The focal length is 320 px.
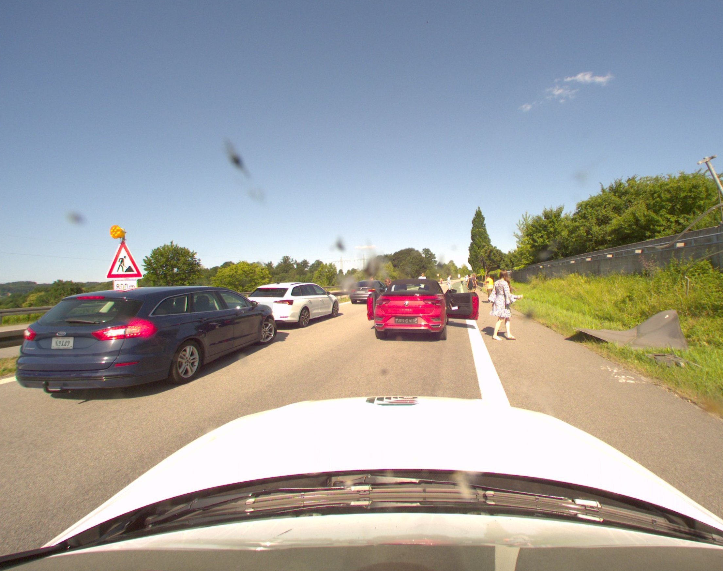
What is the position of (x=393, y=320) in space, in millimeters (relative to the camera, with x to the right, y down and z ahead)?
(788, 802, 7426)

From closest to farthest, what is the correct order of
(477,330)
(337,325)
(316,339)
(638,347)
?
(638,347) → (316,339) → (477,330) → (337,325)

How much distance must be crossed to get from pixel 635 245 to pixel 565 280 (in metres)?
5.87

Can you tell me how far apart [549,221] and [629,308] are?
1900 cm

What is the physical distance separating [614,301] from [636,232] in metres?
6.08

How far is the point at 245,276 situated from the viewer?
49.5 metres

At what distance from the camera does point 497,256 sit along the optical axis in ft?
161

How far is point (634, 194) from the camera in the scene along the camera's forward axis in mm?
17088

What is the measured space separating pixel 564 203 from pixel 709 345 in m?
24.3

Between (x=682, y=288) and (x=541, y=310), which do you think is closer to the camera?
(x=682, y=288)

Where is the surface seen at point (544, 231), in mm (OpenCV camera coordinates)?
(16373, -4743, 26743)

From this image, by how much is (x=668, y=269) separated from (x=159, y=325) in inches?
591

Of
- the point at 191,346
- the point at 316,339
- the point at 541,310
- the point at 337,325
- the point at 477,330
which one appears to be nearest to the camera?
the point at 191,346

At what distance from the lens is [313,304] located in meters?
11.2

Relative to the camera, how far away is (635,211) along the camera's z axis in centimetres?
1425

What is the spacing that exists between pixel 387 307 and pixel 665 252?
11535mm

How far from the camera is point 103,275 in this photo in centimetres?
891

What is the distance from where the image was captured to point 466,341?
7.34 meters

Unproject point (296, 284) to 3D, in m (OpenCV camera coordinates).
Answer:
(-2.09, -0.04, 10.71)

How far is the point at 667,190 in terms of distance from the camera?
41.4 ft

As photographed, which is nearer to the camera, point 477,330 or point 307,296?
point 477,330

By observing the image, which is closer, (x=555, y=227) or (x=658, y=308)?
(x=658, y=308)

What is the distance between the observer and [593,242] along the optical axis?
18807 millimetres
